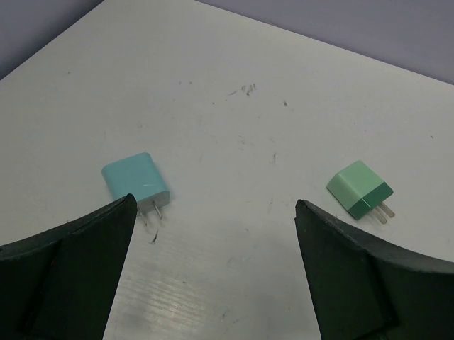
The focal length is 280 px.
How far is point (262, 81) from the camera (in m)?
0.362
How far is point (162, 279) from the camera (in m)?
0.206
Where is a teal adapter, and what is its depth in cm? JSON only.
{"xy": [135, 180], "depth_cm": 22.4}
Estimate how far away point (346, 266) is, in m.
0.087
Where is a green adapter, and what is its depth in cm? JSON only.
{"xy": [360, 188], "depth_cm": 25.4}
